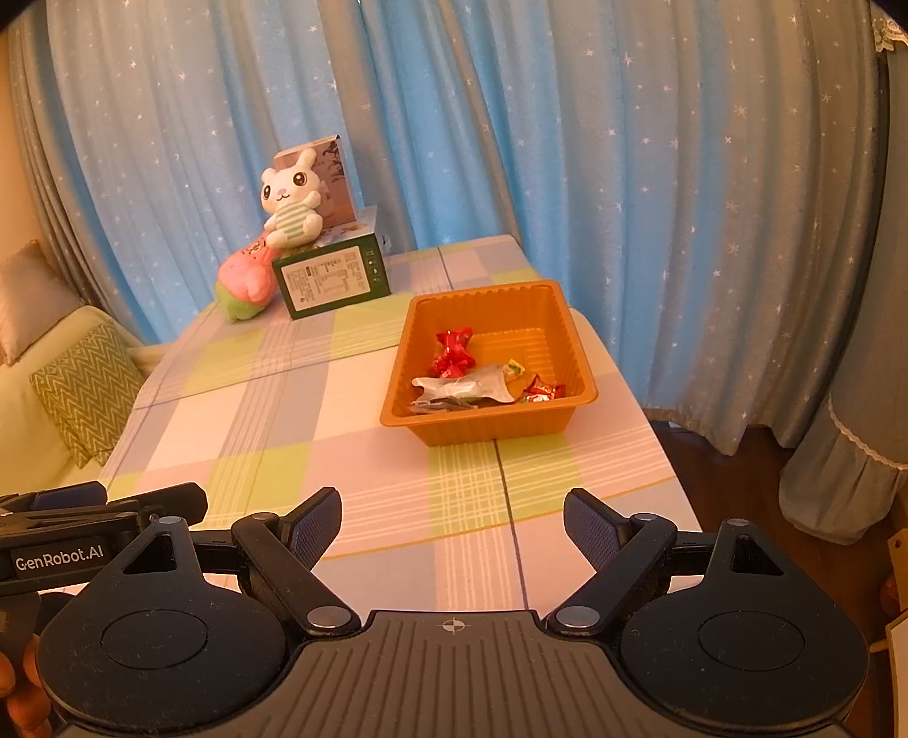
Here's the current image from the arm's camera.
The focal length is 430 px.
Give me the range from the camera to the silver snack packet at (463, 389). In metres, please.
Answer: 0.488 metres from the camera.
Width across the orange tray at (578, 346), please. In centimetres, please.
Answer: I'd estimate 21.7 centimetres.
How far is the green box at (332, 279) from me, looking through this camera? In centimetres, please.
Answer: 75.0 centimetres or so.
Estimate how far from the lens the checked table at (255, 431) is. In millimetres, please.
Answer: 546 millimetres.
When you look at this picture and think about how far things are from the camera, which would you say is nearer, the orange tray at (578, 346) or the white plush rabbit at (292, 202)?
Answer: That's the orange tray.
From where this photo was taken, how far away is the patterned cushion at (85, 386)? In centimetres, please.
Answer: That's 103.5 centimetres.
